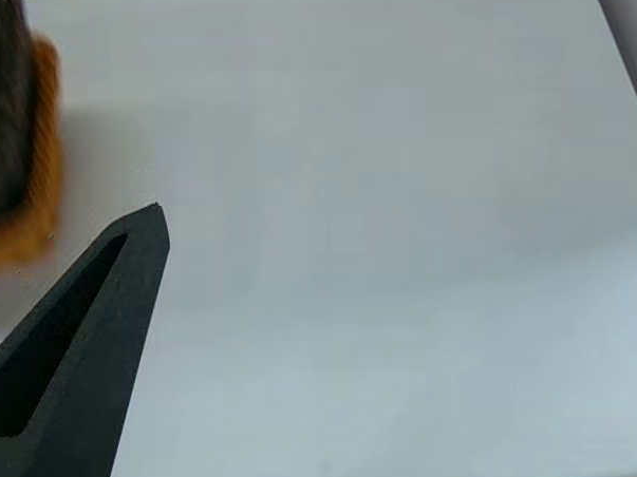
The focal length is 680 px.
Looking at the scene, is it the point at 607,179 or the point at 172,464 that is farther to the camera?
the point at 607,179

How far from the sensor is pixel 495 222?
54.5 cm

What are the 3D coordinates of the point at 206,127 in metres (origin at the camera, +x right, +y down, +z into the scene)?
(-0.099, -0.099, 0.619)

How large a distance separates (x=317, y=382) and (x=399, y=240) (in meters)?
0.13

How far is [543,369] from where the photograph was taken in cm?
47.9

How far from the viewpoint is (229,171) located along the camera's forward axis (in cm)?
59.2

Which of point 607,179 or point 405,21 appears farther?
point 405,21

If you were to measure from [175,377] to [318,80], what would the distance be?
0.30 metres

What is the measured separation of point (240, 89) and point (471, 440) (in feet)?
1.23

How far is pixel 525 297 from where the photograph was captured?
0.51 metres

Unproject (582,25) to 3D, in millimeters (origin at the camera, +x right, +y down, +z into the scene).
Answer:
(257, -206, 649)

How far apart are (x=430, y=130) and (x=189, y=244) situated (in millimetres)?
229

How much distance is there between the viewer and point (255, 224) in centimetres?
56.2

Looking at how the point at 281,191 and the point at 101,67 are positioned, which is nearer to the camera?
the point at 281,191

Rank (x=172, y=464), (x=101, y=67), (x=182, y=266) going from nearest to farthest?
(x=172, y=464)
(x=182, y=266)
(x=101, y=67)

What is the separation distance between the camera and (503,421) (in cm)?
46.3

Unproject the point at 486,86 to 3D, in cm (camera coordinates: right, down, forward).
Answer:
(15.5, -14.0, 61.9)

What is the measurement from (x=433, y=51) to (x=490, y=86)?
0.07 m

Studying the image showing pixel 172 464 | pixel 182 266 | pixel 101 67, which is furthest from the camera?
pixel 101 67

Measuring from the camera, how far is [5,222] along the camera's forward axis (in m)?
0.48

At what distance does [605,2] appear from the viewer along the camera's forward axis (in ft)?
2.28

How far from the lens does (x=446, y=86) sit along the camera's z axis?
2.042 ft

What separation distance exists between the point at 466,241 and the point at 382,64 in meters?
0.20
